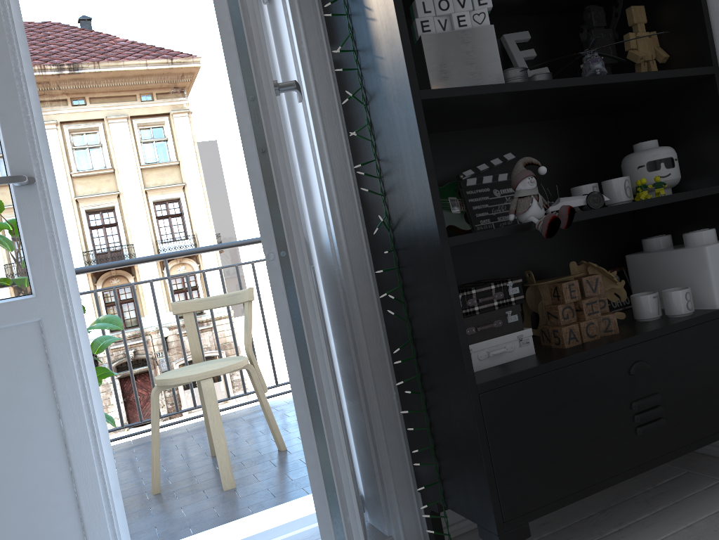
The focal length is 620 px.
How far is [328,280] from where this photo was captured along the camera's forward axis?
1.63 m

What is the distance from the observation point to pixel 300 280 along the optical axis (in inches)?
43.1

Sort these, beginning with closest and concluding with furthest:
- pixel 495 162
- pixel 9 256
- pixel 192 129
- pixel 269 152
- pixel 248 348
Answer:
pixel 269 152
pixel 9 256
pixel 495 162
pixel 248 348
pixel 192 129

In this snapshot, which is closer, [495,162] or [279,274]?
[279,274]

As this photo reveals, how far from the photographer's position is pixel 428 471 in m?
1.49

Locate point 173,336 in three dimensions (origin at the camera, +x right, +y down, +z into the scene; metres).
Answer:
(-6.84, 2.25, 22.86)

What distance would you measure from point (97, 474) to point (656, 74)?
164 centimetres

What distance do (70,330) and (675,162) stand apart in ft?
5.19

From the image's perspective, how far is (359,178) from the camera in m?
1.54

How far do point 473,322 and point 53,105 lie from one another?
24.0m

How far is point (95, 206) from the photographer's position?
22.2m

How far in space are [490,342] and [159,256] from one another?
8.41ft

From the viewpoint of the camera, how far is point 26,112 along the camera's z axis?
4.74 feet

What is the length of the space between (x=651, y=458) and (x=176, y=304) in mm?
2013

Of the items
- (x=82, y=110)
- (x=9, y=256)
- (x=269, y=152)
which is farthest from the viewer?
(x=82, y=110)

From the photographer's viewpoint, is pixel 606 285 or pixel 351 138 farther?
pixel 606 285

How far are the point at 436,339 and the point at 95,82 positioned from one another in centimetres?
2391

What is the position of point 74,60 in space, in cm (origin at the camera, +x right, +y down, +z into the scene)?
(-998, -752, 2182)

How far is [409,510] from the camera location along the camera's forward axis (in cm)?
158

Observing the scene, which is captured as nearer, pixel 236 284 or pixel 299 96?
pixel 299 96

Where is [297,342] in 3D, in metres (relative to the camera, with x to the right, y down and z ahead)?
(-0.11, 0.12, 1.09)

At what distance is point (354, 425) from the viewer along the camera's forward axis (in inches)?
65.3

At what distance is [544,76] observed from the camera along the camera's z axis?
166cm
